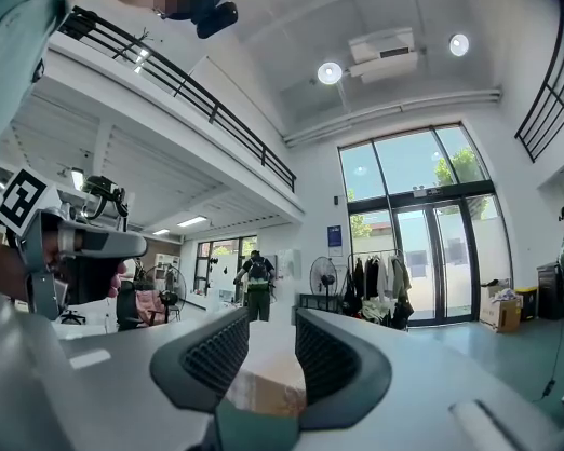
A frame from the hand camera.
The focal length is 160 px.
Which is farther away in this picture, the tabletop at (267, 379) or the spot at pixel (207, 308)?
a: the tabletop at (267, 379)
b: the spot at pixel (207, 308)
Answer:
b
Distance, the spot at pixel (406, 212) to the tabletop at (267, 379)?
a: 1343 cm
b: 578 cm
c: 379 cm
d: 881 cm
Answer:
c
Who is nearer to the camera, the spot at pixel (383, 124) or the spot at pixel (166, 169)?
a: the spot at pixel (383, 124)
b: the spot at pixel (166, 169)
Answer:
b
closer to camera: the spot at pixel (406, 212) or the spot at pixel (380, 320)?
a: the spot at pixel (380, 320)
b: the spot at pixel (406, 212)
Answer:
a
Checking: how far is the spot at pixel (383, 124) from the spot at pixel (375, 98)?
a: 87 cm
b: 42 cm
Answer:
a
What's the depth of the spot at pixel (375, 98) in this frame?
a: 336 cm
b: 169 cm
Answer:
a
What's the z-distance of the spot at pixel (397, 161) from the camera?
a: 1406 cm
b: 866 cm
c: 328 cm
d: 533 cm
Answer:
c
